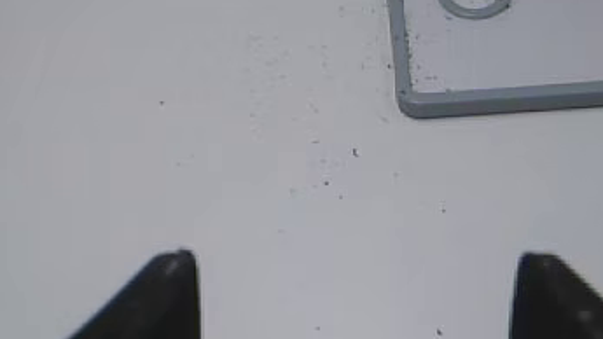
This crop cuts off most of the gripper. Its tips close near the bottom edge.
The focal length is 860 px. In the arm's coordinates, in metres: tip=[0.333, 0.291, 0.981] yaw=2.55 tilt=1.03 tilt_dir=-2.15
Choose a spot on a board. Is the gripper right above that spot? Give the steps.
Board: pixel (474, 70)
Spot straight below the gripper: below the image
Gap right in the image ≈ 0.060 m
Gap up in the image ≈ 0.226 m
Image right, in the arm's axes = (cos(yaw), sin(yaw)) = (cos(2.55), sin(2.55)) = (-0.830, 0.558)
Image up, in the arm's axes = (-sin(yaw), cos(yaw)) = (-0.558, -0.830)
Move = gap right × image right + gap up × image up = 0.060 × (-0.830, 0.558) + 0.226 × (-0.558, -0.830) = (-0.176, -0.154) m
New position = tip + move = (0.333, 0.291) + (-0.176, -0.154) = (0.157, 0.137) m
Distance to move = √((-0.176)² + (-0.154)²) = 0.234 m
Lined up (within 0.02 m)? 0.234 ≥ 0.02, so no
